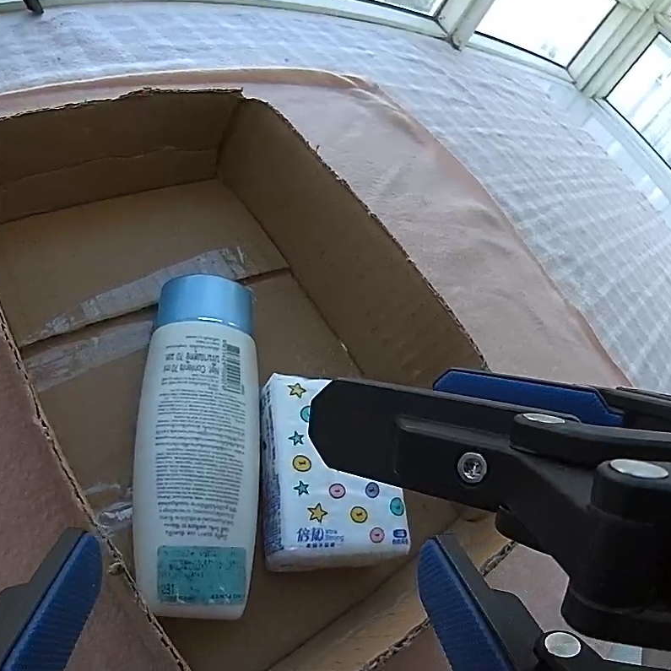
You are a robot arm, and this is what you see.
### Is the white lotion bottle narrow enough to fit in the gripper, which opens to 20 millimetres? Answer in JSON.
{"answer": false}

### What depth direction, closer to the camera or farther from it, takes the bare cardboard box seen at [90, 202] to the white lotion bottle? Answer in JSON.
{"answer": "closer"}

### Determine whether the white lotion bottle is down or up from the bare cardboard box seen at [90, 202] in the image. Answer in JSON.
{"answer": "down"}

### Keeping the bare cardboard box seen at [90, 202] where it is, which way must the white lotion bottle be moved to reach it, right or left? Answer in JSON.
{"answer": "left"}

